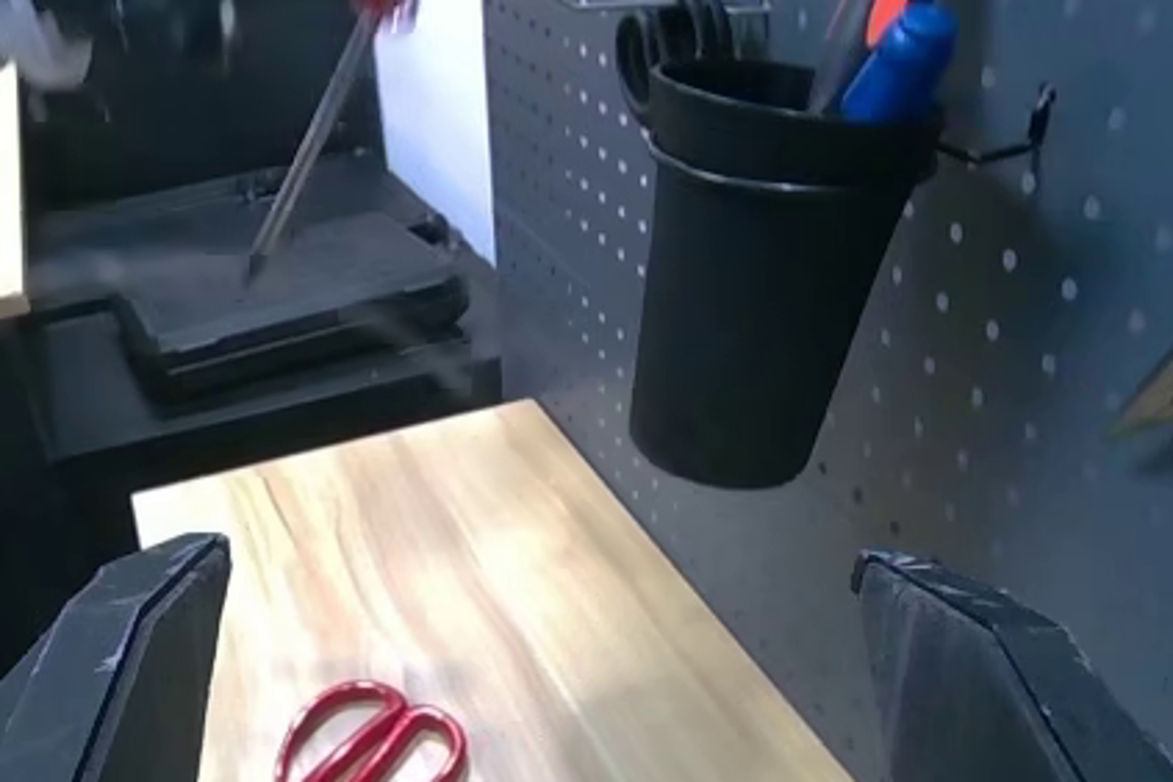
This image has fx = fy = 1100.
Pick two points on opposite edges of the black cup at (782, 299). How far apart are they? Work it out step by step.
True span ~ 13.0 cm
Opposite edges: (770, 487), (798, 69)
Span in pixels = sqrt((798 - 770)**2 + (487 - 69)**2) = 419 px
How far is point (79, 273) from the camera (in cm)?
132.4
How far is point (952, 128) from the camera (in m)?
0.340
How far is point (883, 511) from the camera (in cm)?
42.5
